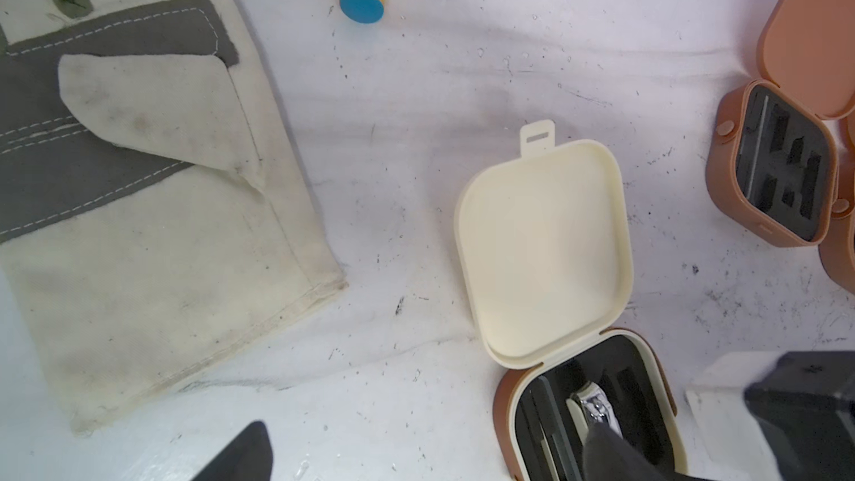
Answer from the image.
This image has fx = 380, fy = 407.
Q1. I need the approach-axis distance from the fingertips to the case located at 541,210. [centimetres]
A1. The case located at 541,210: 13.8 centimetres.

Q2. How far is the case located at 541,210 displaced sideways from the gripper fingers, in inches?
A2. 2.4 inches right, more or less.

